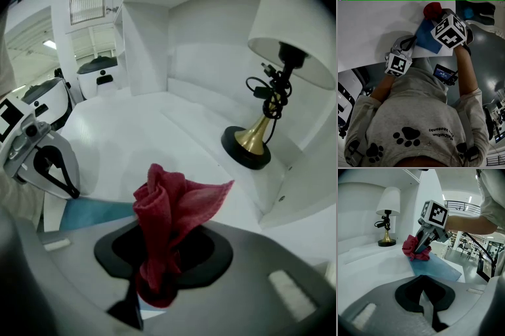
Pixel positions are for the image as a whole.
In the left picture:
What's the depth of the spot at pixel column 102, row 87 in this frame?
Approx. 74.1 cm.
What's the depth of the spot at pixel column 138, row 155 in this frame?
Approx. 20.7 cm.
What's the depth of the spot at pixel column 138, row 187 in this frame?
Approx. 16.3 cm.
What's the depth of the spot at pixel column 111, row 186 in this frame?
Approx. 16.1 cm.
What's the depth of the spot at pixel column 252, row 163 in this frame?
Approx. 16.8 cm.
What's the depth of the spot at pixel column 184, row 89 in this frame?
Approx. 41.2 cm.
